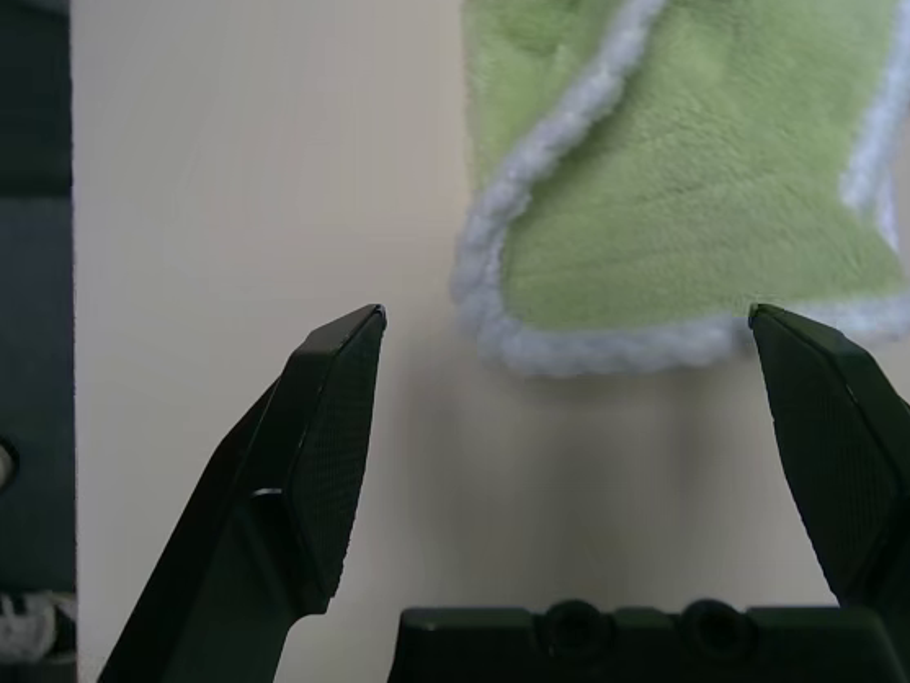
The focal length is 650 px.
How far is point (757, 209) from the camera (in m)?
0.170
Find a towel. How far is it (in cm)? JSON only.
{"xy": [698, 71], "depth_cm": 17.0}
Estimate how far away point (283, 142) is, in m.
0.197
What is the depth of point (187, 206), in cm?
20.0
